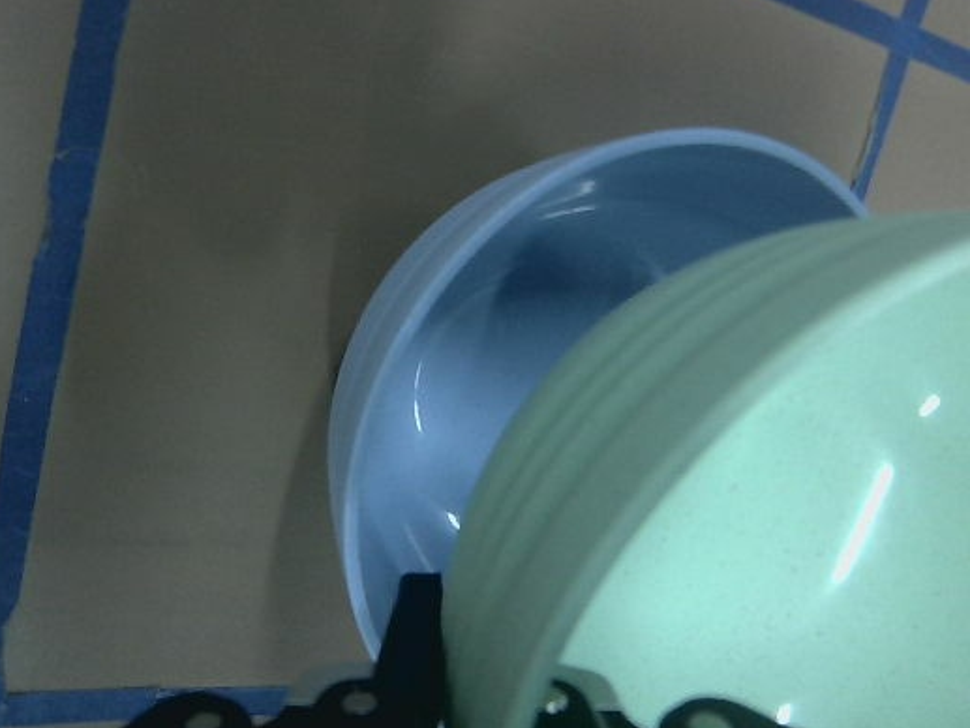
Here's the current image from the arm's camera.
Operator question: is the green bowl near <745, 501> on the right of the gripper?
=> Yep
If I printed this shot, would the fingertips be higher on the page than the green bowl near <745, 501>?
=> Nope
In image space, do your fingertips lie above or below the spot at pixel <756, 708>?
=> Above
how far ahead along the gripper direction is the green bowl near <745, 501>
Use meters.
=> 0.009
